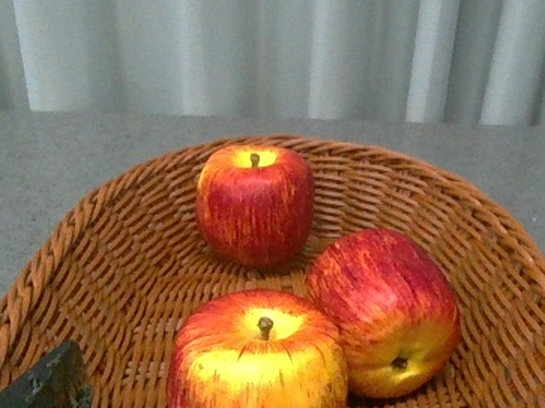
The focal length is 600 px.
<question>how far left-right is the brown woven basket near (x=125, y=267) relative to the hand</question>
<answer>left: 9.0 cm</answer>
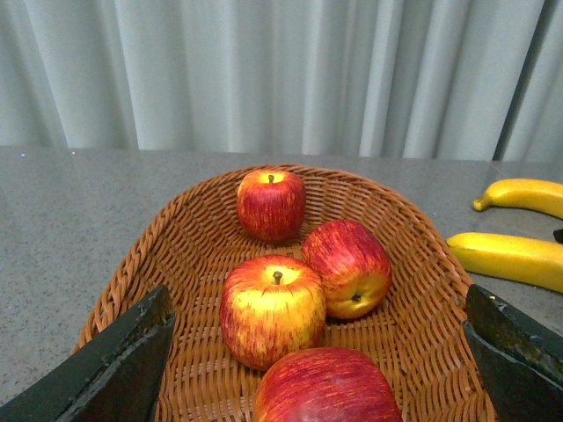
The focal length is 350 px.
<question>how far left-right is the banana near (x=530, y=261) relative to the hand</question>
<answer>right: 22.3 cm</answer>
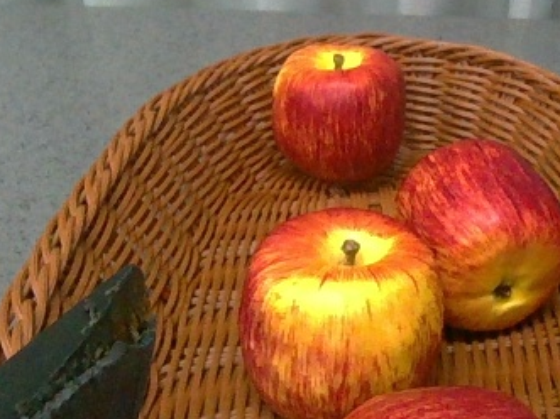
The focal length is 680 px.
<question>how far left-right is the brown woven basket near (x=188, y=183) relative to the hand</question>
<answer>left: 9.2 cm</answer>
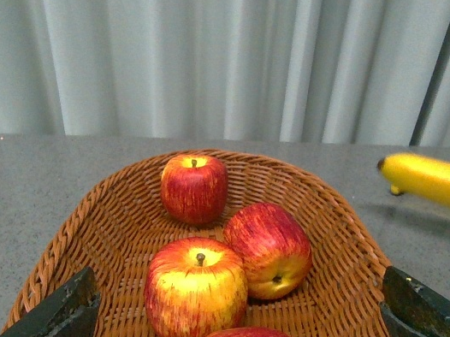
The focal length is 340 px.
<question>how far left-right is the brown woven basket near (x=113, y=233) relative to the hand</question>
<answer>left: 9.2 cm</answer>
